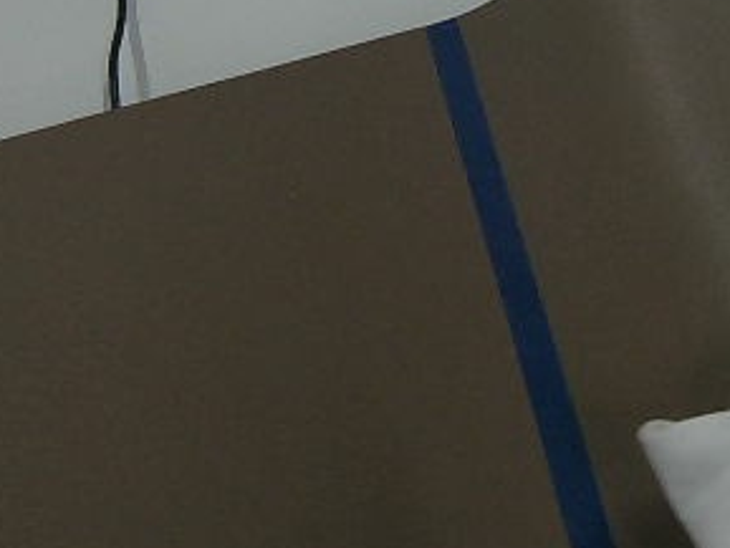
Operator: Where along the depth axis is point <162, 339>, counting from the camera? In cm, please.
Robot: about 32.6cm
Operator: Determine whether point <655, 476> is positioned at a distance of less than 10cm from the camera.
Robot: no
Operator: Which one's nearer, point <534, 352> or point <49, 94>?
Robot: point <534, 352>
Operator: If you stretched a string from point <534, 352> straight to point <592, 6>, how long would it be? In cm, please.
Robot: about 11.1cm
Operator: Estimate, in the real 3D scene, the distance from point <1, 385> to point <49, 94>. In cm, please.
Robot: about 21.7cm
